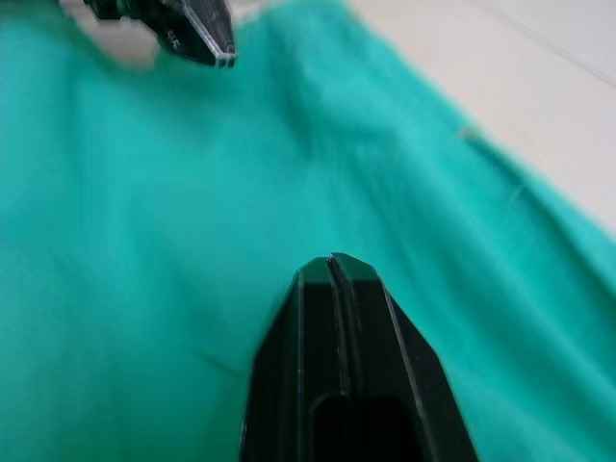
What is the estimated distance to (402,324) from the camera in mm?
68

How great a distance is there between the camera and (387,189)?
0.14m

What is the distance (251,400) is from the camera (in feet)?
0.20

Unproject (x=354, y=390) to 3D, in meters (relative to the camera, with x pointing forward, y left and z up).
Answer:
(0.057, -0.007, -0.025)

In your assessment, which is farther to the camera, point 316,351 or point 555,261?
point 555,261

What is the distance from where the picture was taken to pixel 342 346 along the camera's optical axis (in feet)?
0.20

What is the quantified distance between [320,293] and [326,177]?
0.286ft

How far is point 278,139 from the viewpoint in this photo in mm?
167

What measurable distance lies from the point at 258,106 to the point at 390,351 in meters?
0.14

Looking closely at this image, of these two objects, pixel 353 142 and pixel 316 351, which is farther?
pixel 353 142

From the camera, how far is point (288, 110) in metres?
0.18

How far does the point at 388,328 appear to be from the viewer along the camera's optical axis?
0.07 metres

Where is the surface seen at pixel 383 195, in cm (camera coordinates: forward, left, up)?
(14.2, -2.8, 1.2)

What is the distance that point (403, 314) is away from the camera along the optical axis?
0.236 ft

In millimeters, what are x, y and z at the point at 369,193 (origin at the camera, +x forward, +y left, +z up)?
(144, -23, 13)

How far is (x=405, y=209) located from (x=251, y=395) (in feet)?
0.30

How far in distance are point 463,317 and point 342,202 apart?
5.9cm

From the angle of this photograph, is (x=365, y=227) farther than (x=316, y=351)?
Yes

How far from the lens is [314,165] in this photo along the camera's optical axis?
15.7cm

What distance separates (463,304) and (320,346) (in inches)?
2.77

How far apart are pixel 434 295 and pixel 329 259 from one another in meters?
0.05
